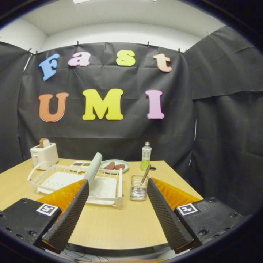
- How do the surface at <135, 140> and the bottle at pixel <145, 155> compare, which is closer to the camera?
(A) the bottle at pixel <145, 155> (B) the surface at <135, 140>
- A
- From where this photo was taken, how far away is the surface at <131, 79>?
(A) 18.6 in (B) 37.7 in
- B
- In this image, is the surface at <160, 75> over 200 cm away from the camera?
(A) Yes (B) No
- B
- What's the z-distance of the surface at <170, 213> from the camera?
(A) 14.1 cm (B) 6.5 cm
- B
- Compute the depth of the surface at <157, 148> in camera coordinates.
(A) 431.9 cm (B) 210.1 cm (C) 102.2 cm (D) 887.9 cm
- C
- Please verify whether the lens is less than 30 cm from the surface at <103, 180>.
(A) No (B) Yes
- A
